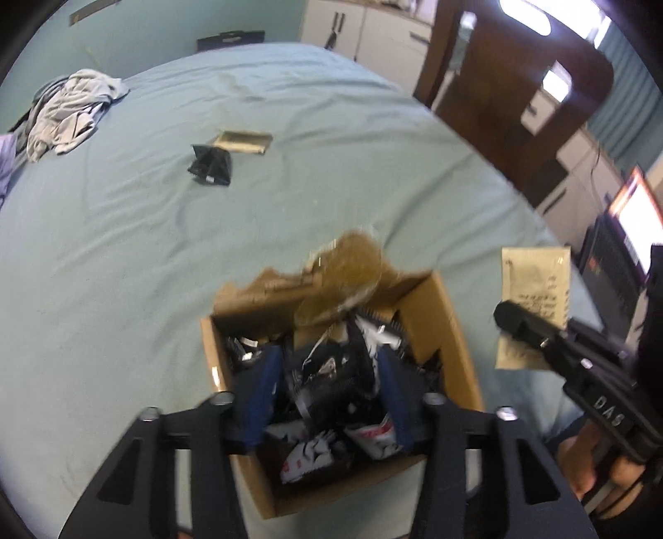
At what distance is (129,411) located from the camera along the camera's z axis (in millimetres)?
142

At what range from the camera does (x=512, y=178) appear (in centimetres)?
45.4

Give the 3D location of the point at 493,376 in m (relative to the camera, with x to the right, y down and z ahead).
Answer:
(0.180, 0.103, 0.222)

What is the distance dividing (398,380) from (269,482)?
11.6 cm

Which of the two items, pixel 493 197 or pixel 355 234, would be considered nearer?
pixel 355 234

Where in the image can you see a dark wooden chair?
(509, 95)

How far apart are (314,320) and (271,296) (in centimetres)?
4.1

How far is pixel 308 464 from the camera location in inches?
4.74

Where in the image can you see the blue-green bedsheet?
(331, 145)

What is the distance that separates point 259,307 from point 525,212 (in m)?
0.515

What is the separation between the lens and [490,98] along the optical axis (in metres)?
0.378

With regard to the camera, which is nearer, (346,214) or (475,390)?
(475,390)

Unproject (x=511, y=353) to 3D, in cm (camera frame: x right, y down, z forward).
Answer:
(12.3, 4.8, 13.5)

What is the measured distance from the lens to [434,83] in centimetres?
46.6

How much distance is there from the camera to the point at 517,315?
132 millimetres

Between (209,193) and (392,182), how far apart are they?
229mm

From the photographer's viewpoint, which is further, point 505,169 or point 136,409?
point 505,169

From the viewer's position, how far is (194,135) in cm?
29.1

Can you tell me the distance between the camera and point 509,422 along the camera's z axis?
6.1 centimetres
